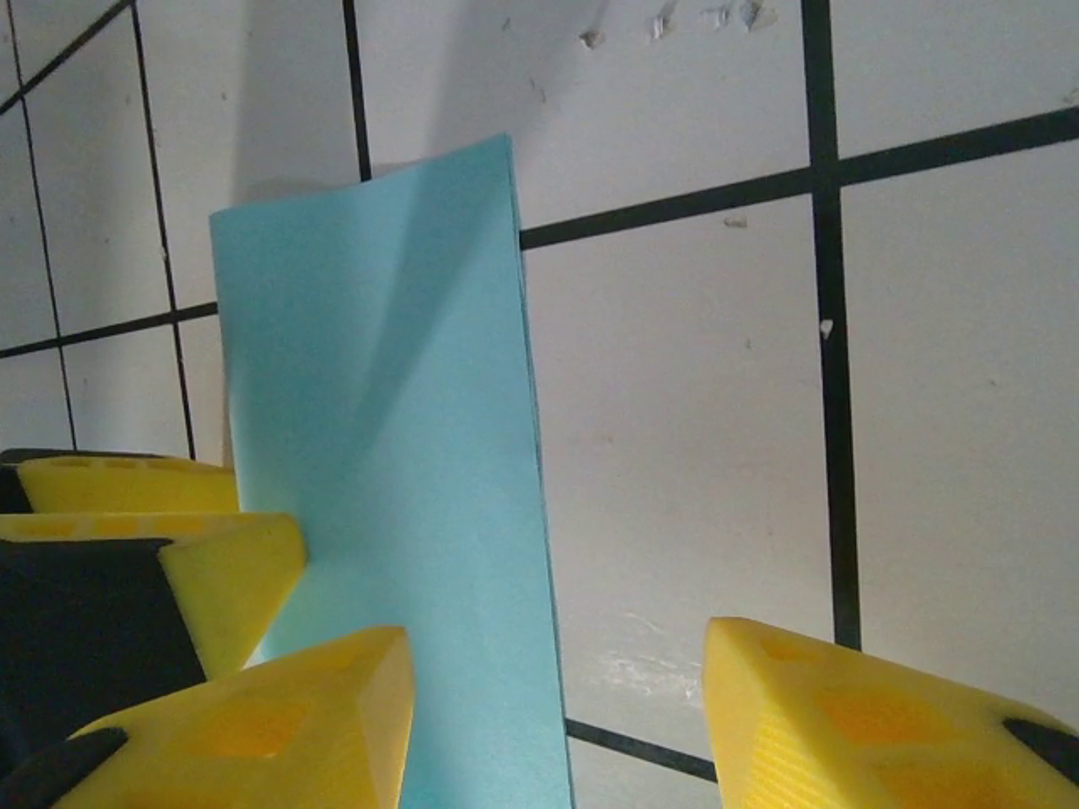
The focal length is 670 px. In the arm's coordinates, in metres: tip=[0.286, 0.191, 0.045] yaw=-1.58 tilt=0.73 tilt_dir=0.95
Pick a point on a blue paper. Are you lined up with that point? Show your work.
Blue paper: at (373, 295)
Spot straight below the gripper: (666, 587)
Gap right in the image ≈ -0.073 m
Gap up in the image ≈ 0.058 m
Image right, in the arm's axes = (cos(yaw), sin(yaw)) = (cos(-1.58), sin(-1.58)) = (-0.009, -1.000)
Image up, in the arm's axes = (-sin(yaw), cos(yaw)) = (1.000, -0.009)
Move = gap right * image right + gap up * image up = -0.073 * (-0.009, -1.000) + 0.058 * (1.000, -0.009) = (0.059, 0.072) m
Target = tip + move = (0.286, 0.191) + (0.059, 0.072) = (0.345, 0.263) m
Length of the move = sqrt(0.059^2 + 0.072^2) = 0.093 m
Lined up (within 0.02 m)? 0.093 >= 0.02, so no
